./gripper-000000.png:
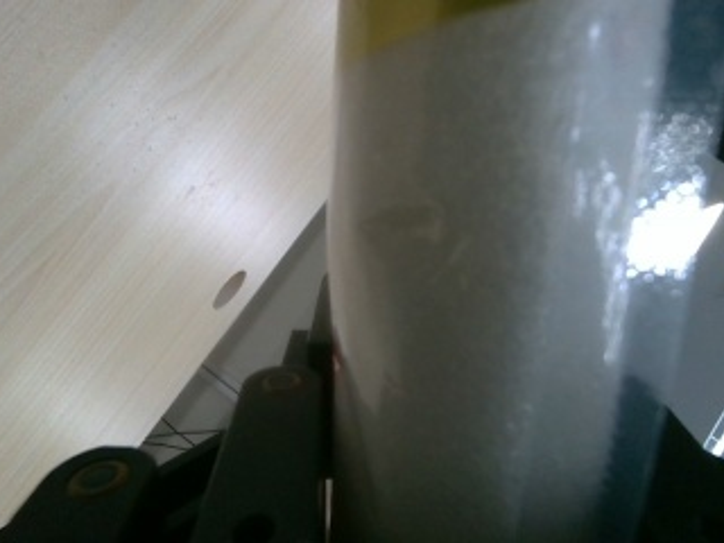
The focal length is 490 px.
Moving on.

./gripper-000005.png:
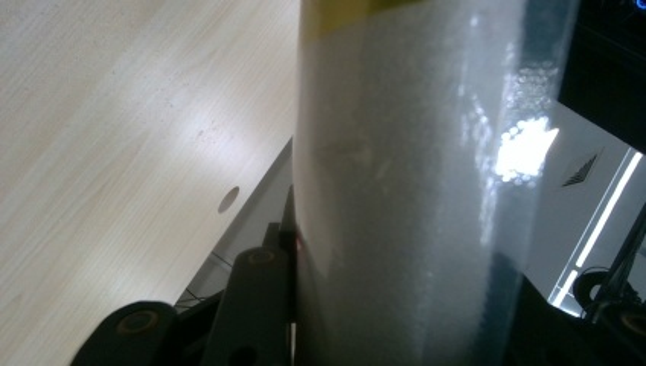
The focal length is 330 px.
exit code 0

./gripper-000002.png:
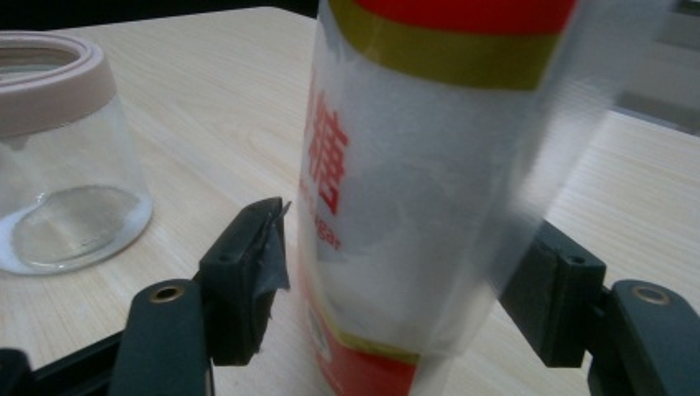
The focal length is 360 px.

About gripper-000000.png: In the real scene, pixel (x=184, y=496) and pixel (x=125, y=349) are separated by 0.36 meters, point to point.
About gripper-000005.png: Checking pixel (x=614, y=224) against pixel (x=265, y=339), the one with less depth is pixel (x=265, y=339).
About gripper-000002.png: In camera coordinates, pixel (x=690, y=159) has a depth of 0.33 meters.
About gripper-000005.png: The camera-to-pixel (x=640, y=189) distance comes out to 1.39 meters.
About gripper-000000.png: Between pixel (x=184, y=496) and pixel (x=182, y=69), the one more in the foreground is pixel (x=184, y=496).
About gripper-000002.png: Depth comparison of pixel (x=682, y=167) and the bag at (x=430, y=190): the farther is pixel (x=682, y=167).
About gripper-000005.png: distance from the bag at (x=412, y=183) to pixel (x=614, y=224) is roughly 1.84 meters
